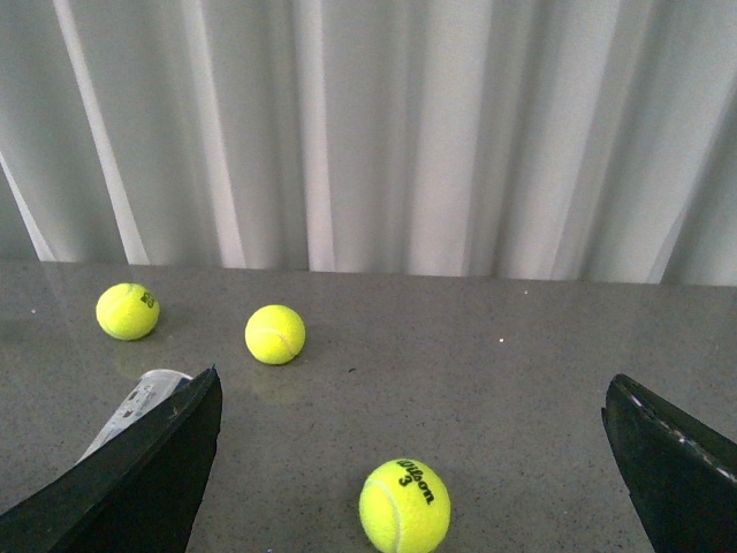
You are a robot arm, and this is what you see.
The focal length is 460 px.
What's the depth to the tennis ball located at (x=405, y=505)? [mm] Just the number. 317
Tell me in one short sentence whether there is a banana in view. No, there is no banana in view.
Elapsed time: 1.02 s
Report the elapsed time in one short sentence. The elapsed time is 1.02 s.
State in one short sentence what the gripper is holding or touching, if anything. The gripper doesn't appear to be holding anything.
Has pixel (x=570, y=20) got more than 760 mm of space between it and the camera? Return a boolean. false
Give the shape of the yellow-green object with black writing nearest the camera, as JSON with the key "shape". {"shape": "sphere"}
